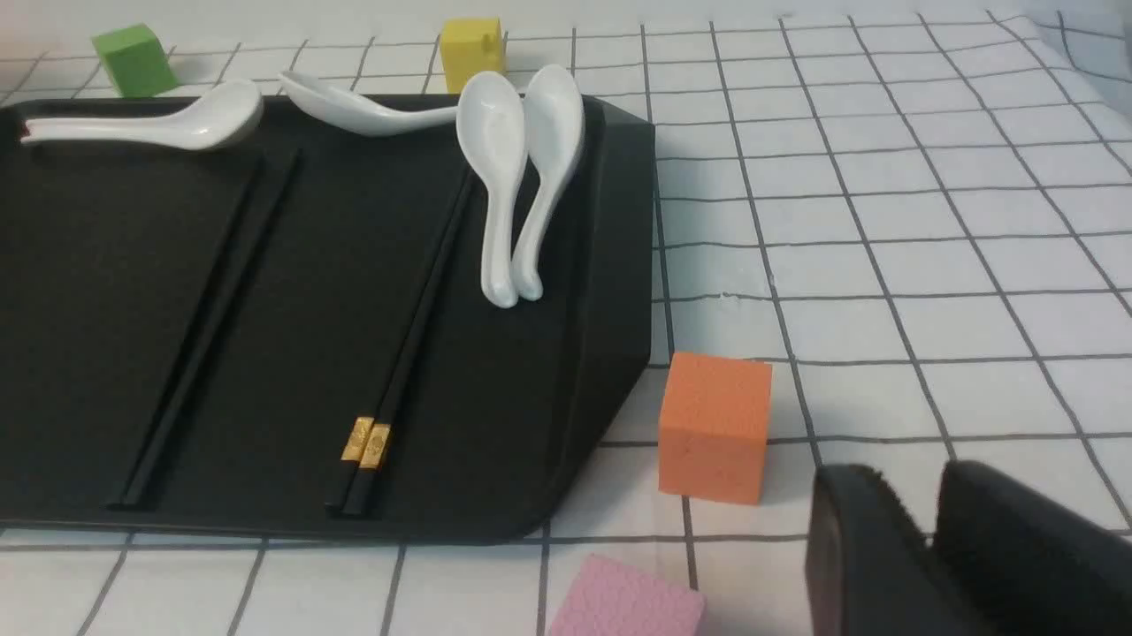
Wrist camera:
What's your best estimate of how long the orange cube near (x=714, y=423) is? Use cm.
About 5.0 cm, I think.
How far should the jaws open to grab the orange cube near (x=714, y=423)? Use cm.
The orange cube near (x=714, y=423): about 3.5 cm.
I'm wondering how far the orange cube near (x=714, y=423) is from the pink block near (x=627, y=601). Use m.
approx 0.067 m
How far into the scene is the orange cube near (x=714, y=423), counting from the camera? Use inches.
About 10.4 in.
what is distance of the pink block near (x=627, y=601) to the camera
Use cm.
Looks like 22.6 cm.
